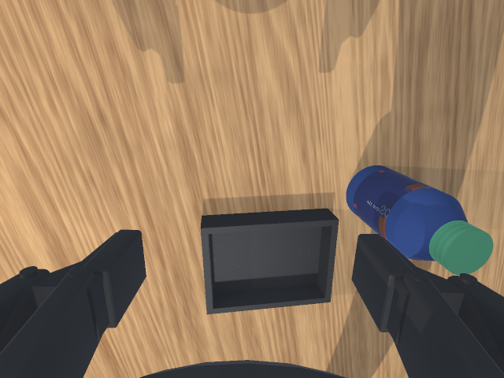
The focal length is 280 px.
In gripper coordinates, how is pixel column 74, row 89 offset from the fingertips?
12.8 centimetres left, 7.1 centimetres up, 11.0 centimetres forward

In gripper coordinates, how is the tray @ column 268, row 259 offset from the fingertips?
1.6 centimetres right, 8.2 centimetres down, 12.8 centimetres forward

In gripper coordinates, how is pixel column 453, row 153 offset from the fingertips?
18.8 centimetres right, 1.6 centimetres up, 15.2 centimetres forward

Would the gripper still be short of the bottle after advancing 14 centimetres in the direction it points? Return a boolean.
False

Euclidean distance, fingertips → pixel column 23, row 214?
~21.4 centimetres

